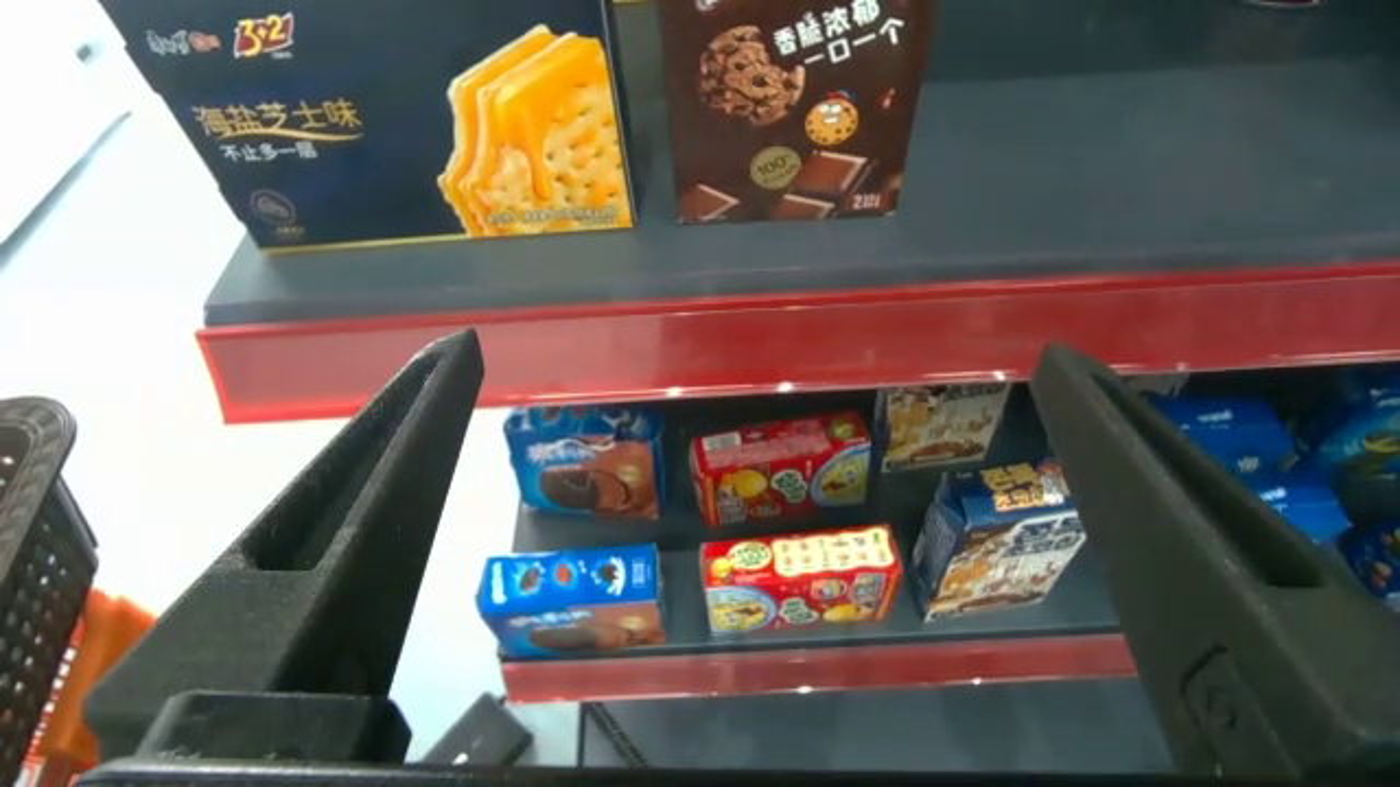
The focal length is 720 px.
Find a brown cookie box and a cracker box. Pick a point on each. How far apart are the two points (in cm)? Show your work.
Brown cookie box: pixel (795, 73), depth ~ 23.1 cm
Cracker box: pixel (810, 578), depth ~ 50.6 cm
Offset across the image ~ 23.6 cm
Depth offset = 50.6 - 23.1 = 27.5 cm
Straight-line distance = sqrt(offset across the image**2 + depth offset**2) = sqrt(23.6**2 + 27.5**2) = 36.2 cm
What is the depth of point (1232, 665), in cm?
7.9
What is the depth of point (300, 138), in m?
0.242
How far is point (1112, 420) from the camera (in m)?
0.103
